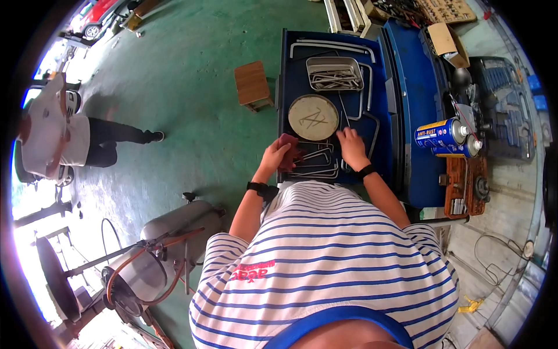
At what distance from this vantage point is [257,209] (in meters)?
0.448

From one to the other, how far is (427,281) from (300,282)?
0.163 meters

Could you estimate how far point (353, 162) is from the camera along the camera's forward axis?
0.480 metres

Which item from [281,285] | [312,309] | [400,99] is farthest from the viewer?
[400,99]

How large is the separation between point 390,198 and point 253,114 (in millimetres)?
1193

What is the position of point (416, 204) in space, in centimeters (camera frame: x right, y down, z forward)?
(38.3, 5.1, 41.6)

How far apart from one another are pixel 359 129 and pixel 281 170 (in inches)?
13.04

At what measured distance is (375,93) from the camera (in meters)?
0.549

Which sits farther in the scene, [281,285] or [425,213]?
[425,213]

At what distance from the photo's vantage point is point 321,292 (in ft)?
0.511

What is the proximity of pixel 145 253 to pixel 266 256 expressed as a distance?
73.9cm

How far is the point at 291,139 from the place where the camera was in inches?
20.59

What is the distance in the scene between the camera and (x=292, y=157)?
530 millimetres

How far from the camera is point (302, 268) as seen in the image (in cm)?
18.5

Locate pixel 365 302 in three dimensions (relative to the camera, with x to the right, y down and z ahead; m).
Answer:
(0.079, 0.114, 0.136)

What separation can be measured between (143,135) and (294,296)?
1.910 m

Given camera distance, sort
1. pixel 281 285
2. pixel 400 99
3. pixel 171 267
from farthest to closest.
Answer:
pixel 171 267 > pixel 400 99 > pixel 281 285

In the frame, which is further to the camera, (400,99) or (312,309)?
(400,99)

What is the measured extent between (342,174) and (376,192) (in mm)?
210

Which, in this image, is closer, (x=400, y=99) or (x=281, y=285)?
(x=281, y=285)

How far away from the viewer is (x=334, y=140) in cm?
59.0

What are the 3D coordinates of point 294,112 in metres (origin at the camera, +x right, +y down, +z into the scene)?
(0.032, -0.261, 0.586)

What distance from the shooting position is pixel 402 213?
368 mm
